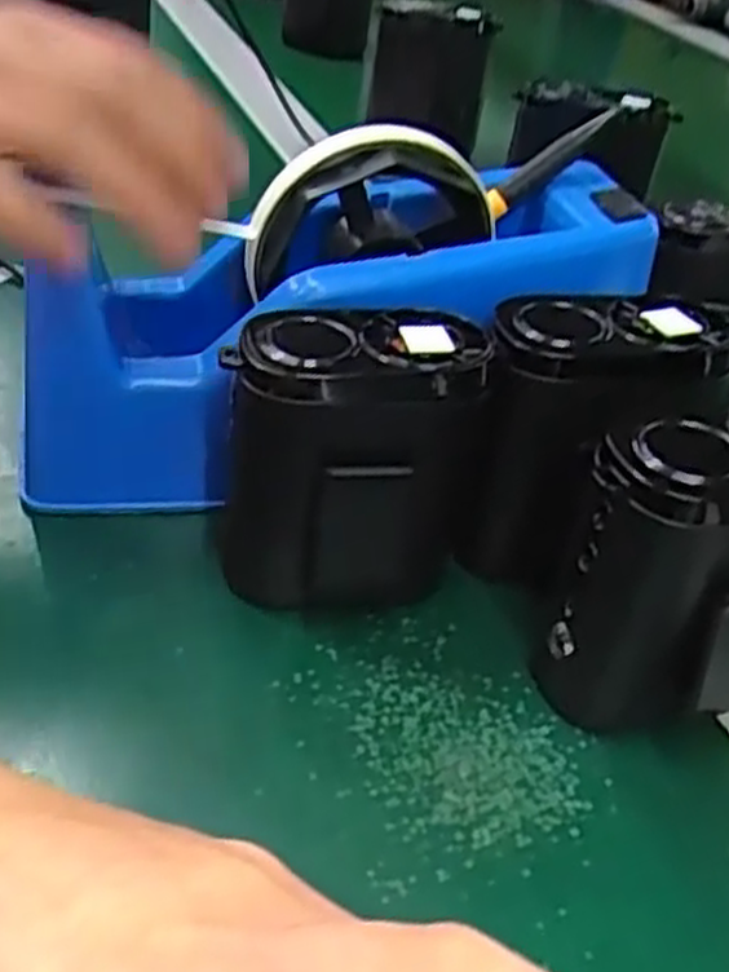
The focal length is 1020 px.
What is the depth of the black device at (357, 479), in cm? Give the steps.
Edges: (357, 312), (357, 608)
Physical size: about 8.3 cm
Size in pixels = 608 - 312 = 296 px
Distance = focal length * physical size / size in pixels = 1020 * 8.3 / 296 = 28.6 cm
